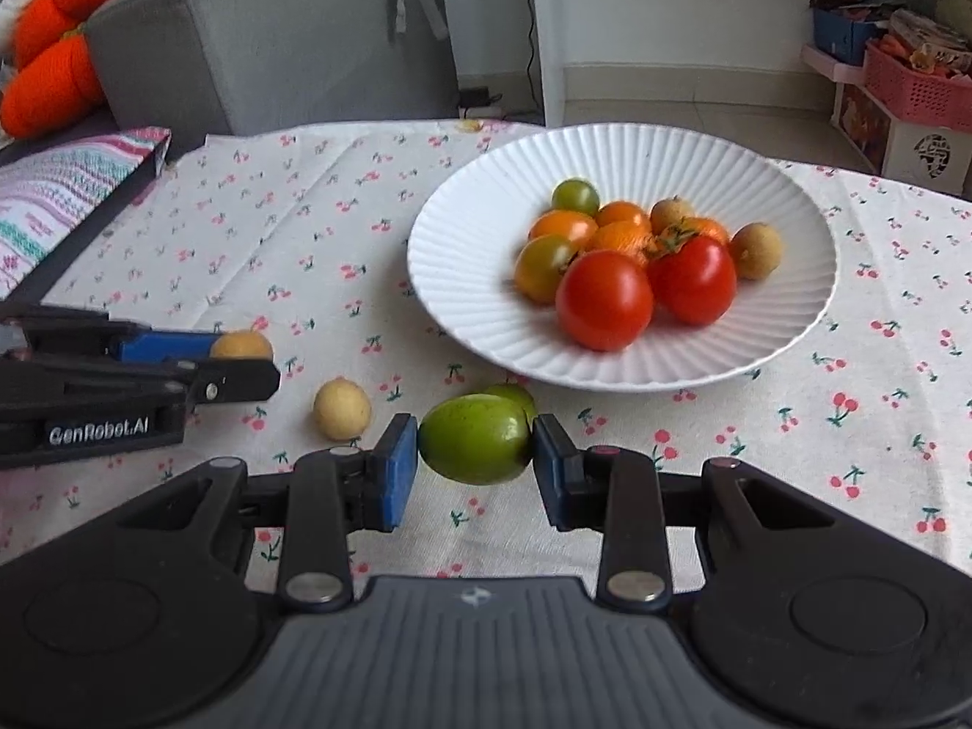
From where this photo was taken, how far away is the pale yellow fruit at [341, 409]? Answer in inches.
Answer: 8.6
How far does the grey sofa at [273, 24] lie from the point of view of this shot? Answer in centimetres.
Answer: 53.2
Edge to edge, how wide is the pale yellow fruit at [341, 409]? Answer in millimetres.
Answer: 27
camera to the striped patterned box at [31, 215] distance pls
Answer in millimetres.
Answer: 371
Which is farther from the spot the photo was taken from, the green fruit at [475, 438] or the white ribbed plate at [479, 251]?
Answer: white ribbed plate
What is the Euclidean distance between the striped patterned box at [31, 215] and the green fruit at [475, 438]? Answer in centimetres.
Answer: 48.1
